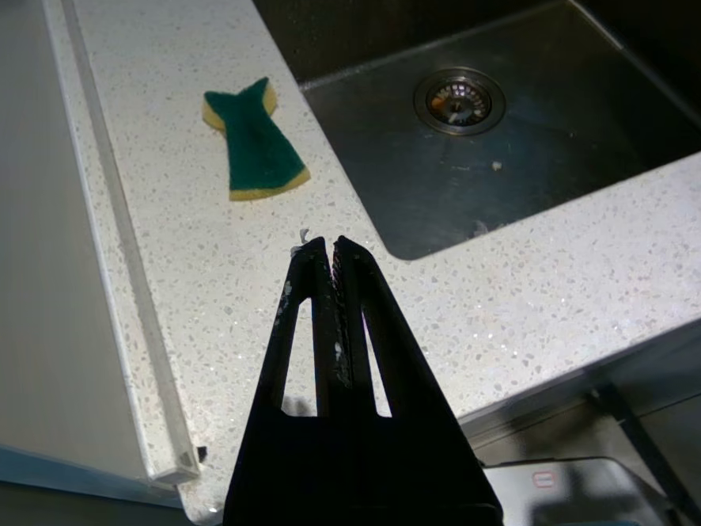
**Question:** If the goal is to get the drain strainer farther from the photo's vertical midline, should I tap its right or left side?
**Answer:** left

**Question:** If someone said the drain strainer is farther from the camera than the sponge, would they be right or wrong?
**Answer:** right

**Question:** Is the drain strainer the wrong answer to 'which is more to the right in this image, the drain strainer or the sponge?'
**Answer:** no

